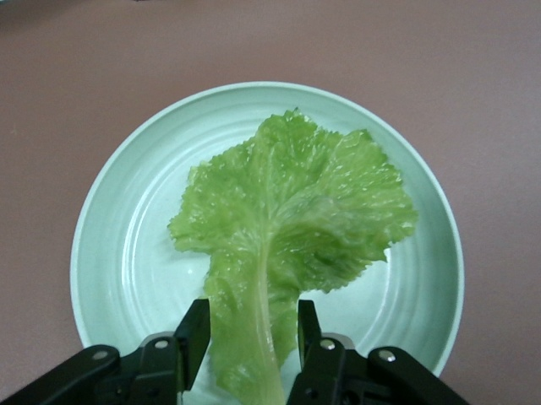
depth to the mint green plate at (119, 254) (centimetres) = 17
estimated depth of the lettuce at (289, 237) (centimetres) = 17
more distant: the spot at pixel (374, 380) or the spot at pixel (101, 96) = spot at pixel (101, 96)
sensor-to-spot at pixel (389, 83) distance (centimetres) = 24
